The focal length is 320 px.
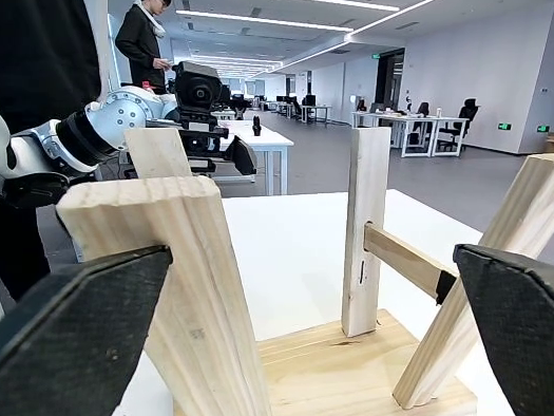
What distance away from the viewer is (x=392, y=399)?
245 millimetres

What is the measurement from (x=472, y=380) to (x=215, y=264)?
1.014 feet

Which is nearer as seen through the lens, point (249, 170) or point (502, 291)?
point (502, 291)

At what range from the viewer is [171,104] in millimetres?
411

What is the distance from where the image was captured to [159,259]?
0.304ft

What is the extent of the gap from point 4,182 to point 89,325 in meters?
0.423

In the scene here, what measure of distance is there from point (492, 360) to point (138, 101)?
42.5 centimetres

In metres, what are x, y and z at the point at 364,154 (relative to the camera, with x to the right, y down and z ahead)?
(0.078, -0.047, 0.283)

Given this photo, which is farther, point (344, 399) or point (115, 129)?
point (115, 129)

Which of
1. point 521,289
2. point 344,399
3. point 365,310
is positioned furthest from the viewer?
point 365,310

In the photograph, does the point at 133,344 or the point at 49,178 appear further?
the point at 49,178

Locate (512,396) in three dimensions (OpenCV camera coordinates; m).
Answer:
(0.054, 0.043, 0.065)

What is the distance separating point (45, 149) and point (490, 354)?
1.571 ft

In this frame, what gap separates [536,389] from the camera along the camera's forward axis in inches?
2.28

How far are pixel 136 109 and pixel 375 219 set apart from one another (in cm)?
30.4

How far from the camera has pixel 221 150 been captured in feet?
1.178

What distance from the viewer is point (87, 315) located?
65 millimetres

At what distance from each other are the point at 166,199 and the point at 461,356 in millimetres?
233

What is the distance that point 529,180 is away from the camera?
15.2cm

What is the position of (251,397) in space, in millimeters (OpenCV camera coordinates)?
(-14, 101, 163)

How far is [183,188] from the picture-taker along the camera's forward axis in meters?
0.111

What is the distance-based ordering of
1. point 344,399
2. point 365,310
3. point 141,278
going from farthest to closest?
point 365,310, point 344,399, point 141,278

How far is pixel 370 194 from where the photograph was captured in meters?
0.295
